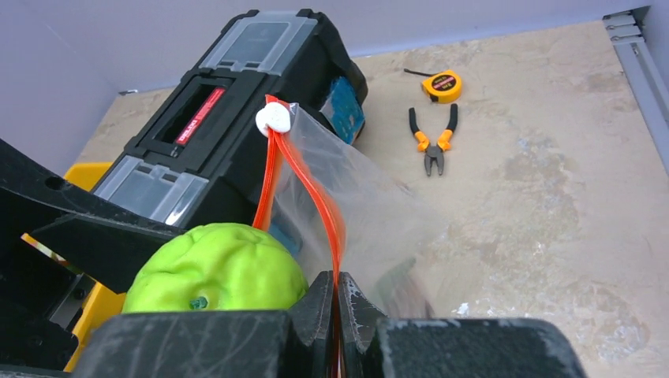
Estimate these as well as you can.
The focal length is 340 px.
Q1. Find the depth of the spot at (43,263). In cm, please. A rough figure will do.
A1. Roughly 17 centimeters.

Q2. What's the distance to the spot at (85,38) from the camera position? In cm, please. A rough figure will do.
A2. Roughly 79 centimeters.

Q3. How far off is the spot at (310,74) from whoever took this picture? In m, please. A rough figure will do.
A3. Roughly 0.43 meters.

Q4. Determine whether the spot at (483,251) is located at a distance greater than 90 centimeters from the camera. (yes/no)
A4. No.

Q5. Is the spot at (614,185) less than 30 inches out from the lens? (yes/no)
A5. Yes.

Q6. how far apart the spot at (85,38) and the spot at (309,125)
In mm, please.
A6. Roughly 905 millimeters.

